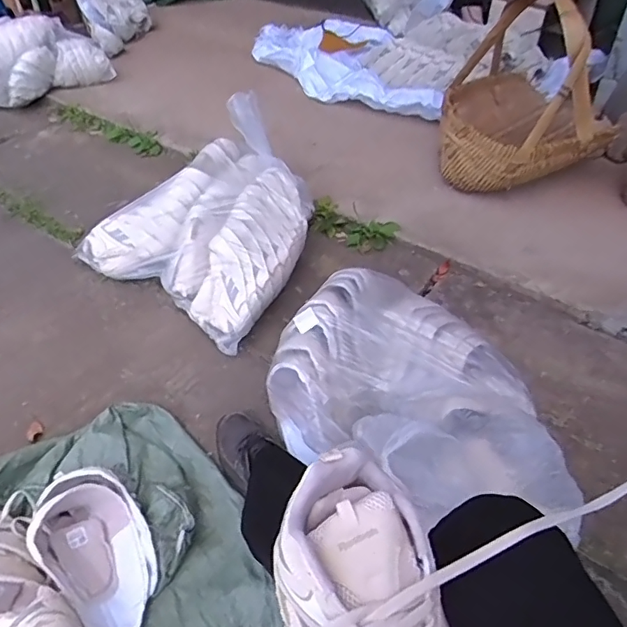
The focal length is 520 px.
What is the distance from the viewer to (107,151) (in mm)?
1829

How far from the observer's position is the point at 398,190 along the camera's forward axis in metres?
1.492

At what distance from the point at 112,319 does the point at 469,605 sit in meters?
1.053

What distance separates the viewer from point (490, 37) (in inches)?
53.77

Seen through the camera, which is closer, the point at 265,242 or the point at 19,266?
the point at 265,242

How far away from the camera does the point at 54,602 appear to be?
0.672 m

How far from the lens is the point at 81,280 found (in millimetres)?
1330

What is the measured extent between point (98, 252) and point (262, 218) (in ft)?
1.380

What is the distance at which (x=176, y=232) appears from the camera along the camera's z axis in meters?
1.206

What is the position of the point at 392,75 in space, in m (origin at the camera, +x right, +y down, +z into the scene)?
(0.284, -0.856, 1.841)

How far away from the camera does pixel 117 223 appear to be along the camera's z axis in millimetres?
1253

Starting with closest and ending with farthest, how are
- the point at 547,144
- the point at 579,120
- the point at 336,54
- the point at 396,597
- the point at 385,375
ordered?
the point at 396,597, the point at 385,375, the point at 547,144, the point at 579,120, the point at 336,54

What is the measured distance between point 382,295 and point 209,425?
16.81 inches

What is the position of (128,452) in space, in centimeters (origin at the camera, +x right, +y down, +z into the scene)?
(-33.7, 25.3, 95.7)

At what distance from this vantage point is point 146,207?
1250 mm

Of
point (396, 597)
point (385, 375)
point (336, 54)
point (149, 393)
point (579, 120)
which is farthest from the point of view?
point (336, 54)

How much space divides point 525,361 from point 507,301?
167 mm

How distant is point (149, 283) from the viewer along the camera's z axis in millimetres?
1311

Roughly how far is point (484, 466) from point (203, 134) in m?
1.480

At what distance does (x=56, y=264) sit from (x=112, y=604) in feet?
2.982

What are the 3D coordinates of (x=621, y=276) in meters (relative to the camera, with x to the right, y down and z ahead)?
(0.799, -0.095, 1.337)

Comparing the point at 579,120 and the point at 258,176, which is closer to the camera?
the point at 258,176
